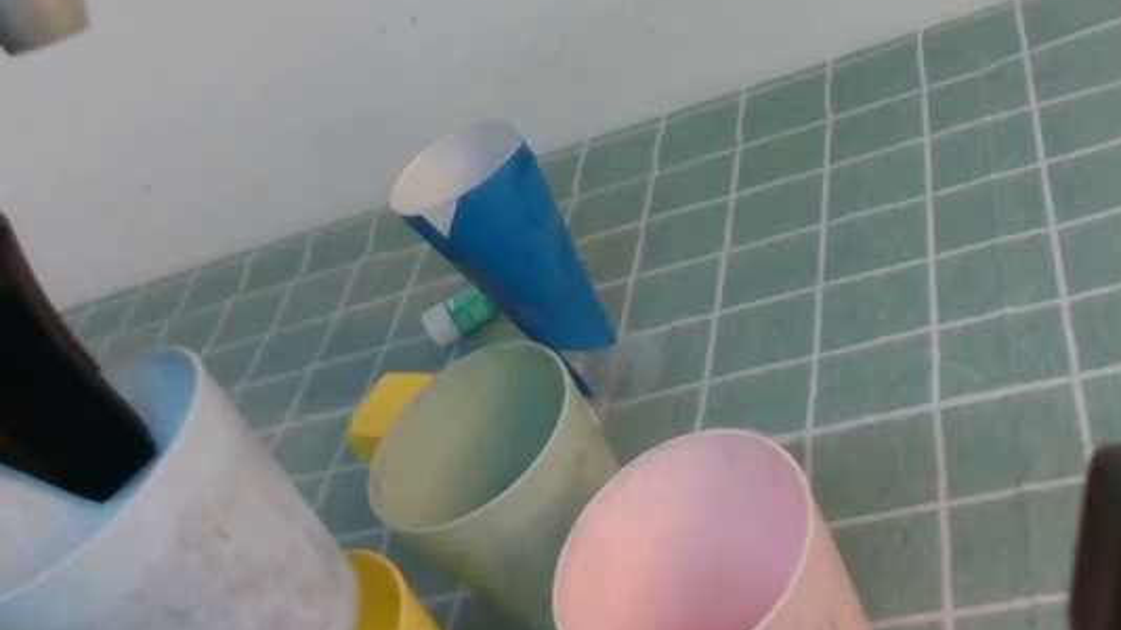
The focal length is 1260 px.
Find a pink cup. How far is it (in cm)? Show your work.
Pixel: (693, 570)
Edges: (561, 550), (836, 550)
Apparent span = 836 - 561 = 275 px
Real span ≈ 7.9 cm
Distance = focal length · real span / apparent span = 1260 · 7.9 / 275 = 36.2 cm
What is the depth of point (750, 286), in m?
0.563
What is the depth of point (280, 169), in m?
0.789
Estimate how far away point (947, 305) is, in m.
0.500
